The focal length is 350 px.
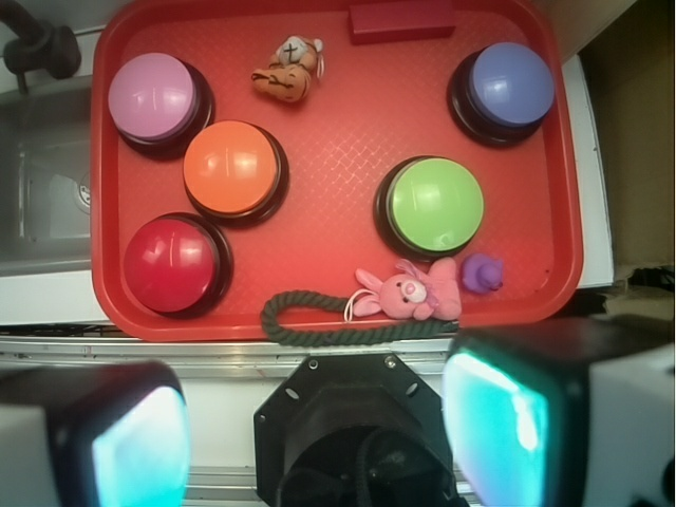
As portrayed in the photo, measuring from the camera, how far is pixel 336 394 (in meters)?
0.248

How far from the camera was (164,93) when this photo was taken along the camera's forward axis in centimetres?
27.0

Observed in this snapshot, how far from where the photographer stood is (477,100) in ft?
0.883

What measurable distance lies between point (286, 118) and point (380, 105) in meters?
0.082

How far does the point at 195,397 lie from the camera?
28.7cm

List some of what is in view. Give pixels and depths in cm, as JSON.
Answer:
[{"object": "red tray", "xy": [338, 138], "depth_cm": 29.4}, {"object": "orange button", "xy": [232, 168], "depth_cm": 26.1}, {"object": "small orange striped plush tiger", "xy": [288, 72], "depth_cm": 26.6}]

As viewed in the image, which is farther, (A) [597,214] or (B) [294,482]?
(A) [597,214]

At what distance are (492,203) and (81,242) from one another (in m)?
0.362

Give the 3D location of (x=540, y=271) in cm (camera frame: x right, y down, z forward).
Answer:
(18.8, 1.1, 29.0)

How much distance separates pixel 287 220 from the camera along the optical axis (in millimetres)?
290

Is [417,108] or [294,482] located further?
[417,108]

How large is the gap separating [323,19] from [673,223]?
341 mm

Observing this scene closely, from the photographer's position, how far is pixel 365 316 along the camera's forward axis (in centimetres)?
28.1

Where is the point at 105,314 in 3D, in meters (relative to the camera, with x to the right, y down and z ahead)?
(-0.177, 0.046, 0.278)

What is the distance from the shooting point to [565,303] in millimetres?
281

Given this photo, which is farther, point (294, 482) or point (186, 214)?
point (186, 214)

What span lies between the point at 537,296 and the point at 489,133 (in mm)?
142

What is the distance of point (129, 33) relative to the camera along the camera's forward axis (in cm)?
29.9
